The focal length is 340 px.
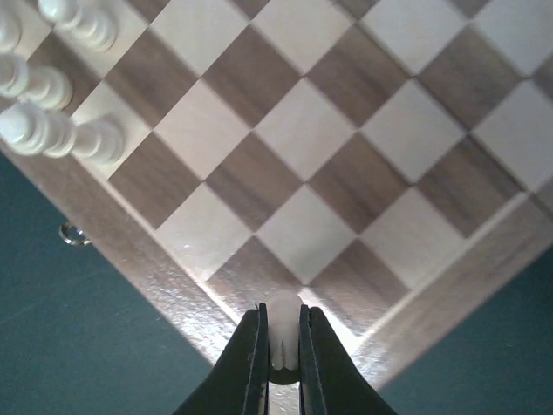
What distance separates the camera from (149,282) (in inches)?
5.84

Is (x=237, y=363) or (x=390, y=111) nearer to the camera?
(x=237, y=363)

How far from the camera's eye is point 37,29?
14.2 centimetres

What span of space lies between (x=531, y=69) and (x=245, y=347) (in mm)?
146

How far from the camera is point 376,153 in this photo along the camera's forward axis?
5.37 inches

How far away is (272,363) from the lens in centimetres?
8.7

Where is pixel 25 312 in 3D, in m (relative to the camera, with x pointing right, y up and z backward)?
(-0.134, -0.056, -0.178)

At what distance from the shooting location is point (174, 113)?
0.141 metres

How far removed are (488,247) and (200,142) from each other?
4.89 inches

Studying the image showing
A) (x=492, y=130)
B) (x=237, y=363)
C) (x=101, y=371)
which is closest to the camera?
(x=237, y=363)

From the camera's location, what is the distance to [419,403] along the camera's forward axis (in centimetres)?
16.8

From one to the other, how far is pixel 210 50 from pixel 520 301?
0.181 meters

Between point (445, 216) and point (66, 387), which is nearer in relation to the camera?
point (445, 216)

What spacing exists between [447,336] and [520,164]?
8.7 centimetres

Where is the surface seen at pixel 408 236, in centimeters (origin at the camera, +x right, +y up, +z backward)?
(5.3, -1.2, -13.8)

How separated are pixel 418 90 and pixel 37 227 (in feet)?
0.632

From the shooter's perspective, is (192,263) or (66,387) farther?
(66,387)

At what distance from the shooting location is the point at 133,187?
0.475 ft

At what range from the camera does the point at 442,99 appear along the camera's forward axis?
0.437ft

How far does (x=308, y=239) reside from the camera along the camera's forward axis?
5.55 inches

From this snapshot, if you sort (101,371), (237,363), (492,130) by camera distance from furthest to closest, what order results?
(101,371)
(492,130)
(237,363)

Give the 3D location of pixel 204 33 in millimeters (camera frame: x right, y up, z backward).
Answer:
(-29, 70, -137)

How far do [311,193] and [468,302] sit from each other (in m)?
0.078
